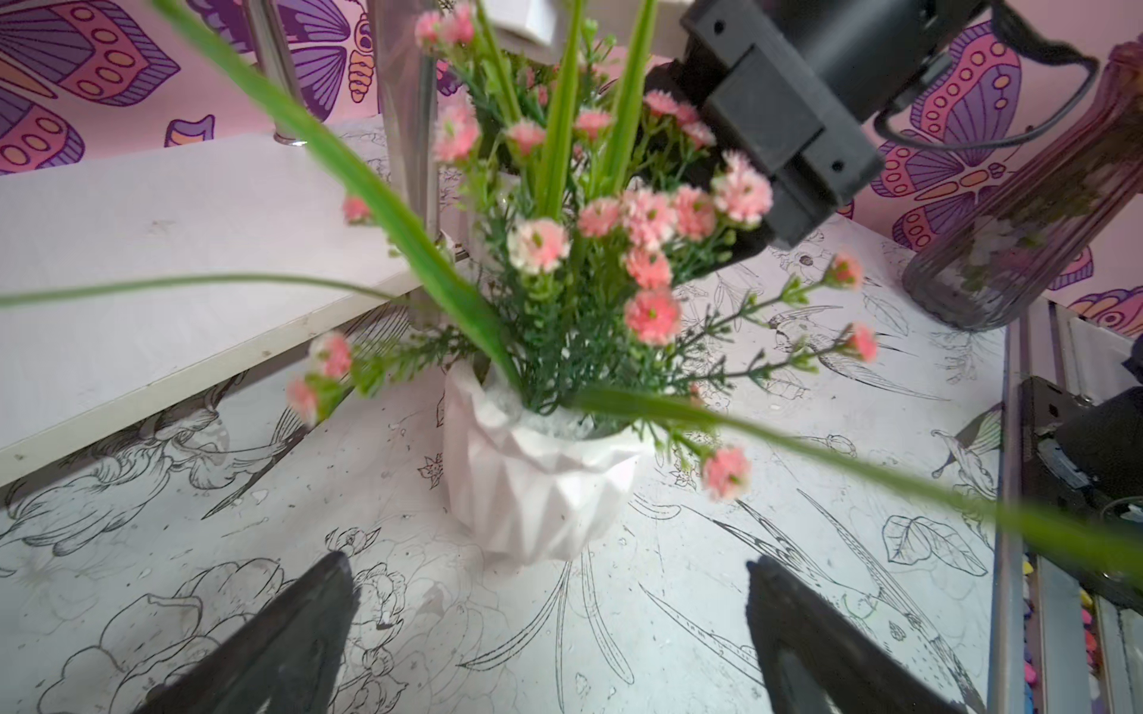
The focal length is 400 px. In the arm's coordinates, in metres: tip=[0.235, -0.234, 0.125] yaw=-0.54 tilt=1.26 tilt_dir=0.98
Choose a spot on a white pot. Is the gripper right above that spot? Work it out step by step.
White pot: at (537, 489)
Going straight down, the gripper lands at: (513, 668)
Offset right in the picture ≈ 0.000 m
Offset up in the picture ≈ 0.039 m
Picture right, in the arm's axes = (cos(yaw), sin(yaw)) = (cos(-0.54), sin(-0.54)) = (0.858, -0.514)
Picture up, in the arm's axes = (-sin(yaw), cos(yaw)) = (0.514, 0.858)
Move = offset right × picture right + offset up × picture up = 0.000 × (0.858, -0.514) + 0.039 × (0.514, 0.858) = (0.020, 0.033) m
Target = tip + move = (0.235, -0.234) + (0.020, 0.033) = (0.255, -0.201) m
Length of the move = √(0.020² + 0.033²) = 0.039 m
Lined up (within 0.02 m)? 0.039 ≥ 0.02, so no
